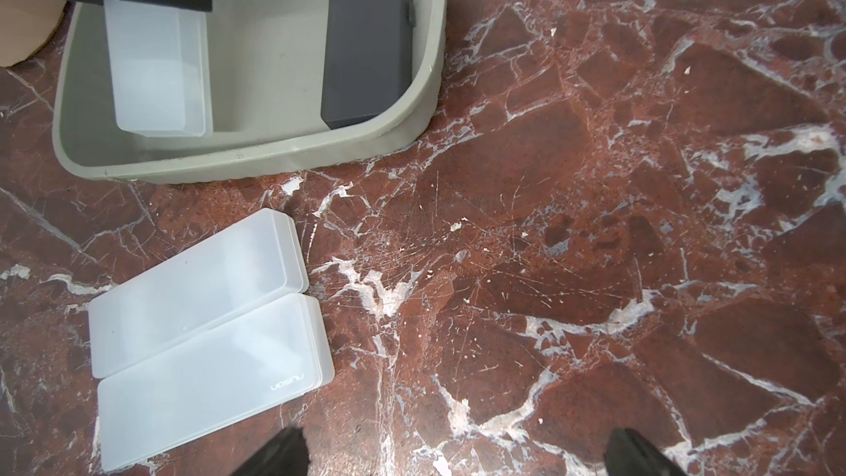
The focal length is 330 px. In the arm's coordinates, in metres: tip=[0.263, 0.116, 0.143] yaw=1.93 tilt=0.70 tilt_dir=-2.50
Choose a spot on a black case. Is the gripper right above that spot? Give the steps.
Black case: pixel (368, 36)
Where the gripper would land: (505, 374)
Gap right in the picture: about -0.100 m
Gap up in the picture: about 0.244 m
Picture right, in the arm's axes = (cos(yaw), sin(yaw)) = (cos(1.93), sin(1.93)) = (-0.352, 0.936)
Picture up, in the arm's axes = (-sin(yaw), cos(yaw)) = (-0.936, -0.352)
Move = gap right * picture right + gap up * picture up = -0.100 * (-0.352, 0.936) + 0.244 * (-0.936, -0.352) = (-0.193, -0.179) m
Goal = tip + move = (0.263, 0.116) + (-0.193, -0.179) = (0.070, -0.063) m
Distance to move = sqrt((-0.193)^2 + (-0.179)^2) = 0.263 m
Lined up (within 0.02 m)? 0.263 >= 0.02, so no
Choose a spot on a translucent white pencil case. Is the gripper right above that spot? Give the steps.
Translucent white pencil case: pixel (157, 76)
Where the gripper would land: (505, 374)
Gap right in the picture: about -0.273 m
Gap up in the picture: about 0.217 m
Picture right, in the arm's axes = (cos(yaw), sin(yaw)) = (cos(1.93), sin(1.93)) = (-0.352, 0.936)
Picture up, in the arm's axes = (-sin(yaw), cos(yaw)) = (-0.936, -0.352)
Move = gap right * picture right + gap up * picture up = -0.273 * (-0.352, 0.936) + 0.217 * (-0.936, -0.352) = (-0.107, -0.332) m
Goal = tip + move = (0.263, 0.116) + (-0.107, -0.332) = (0.156, -0.216) m
Distance to move = sqrt((-0.107)^2 + (-0.332)^2) = 0.349 m
Lined up (within 0.02 m)? 0.349 >= 0.02, so no
